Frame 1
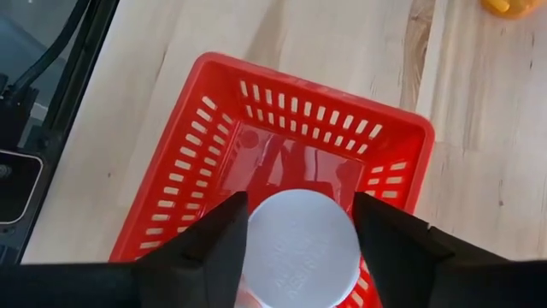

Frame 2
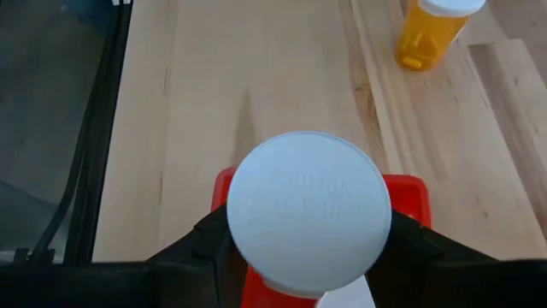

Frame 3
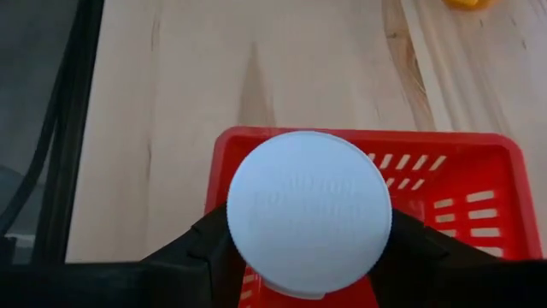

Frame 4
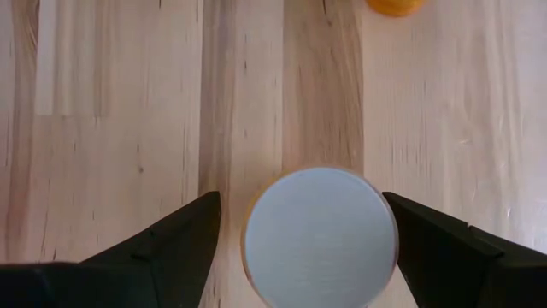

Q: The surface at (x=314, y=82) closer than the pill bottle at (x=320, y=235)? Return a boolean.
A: false
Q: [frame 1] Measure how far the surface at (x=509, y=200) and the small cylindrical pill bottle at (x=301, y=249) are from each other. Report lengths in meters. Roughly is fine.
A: 0.16 m
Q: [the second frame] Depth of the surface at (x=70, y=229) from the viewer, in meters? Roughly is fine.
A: 0.21 m
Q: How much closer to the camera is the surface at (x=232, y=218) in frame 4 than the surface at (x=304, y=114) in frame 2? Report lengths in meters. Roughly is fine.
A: 0.08 m
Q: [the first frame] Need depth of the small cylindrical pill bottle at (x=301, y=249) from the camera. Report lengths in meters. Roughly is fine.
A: 0.07 m
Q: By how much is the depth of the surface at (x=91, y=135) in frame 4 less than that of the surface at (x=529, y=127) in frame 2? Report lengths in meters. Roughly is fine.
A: 0.06 m
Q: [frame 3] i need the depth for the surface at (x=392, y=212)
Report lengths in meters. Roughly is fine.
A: 0.08 m
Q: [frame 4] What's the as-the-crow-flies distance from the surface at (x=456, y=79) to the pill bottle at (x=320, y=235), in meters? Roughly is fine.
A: 0.13 m
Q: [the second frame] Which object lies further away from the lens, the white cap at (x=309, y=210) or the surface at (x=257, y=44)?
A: the surface at (x=257, y=44)
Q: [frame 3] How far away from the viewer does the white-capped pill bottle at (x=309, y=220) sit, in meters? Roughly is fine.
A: 0.07 m
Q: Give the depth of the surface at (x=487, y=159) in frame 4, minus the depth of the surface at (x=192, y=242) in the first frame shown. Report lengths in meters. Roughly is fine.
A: 0.09 m
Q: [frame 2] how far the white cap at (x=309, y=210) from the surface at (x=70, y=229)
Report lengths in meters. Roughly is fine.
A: 0.22 m
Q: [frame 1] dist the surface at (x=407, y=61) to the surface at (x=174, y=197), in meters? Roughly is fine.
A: 0.17 m
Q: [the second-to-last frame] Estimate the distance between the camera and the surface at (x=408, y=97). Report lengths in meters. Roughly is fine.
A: 0.17 m
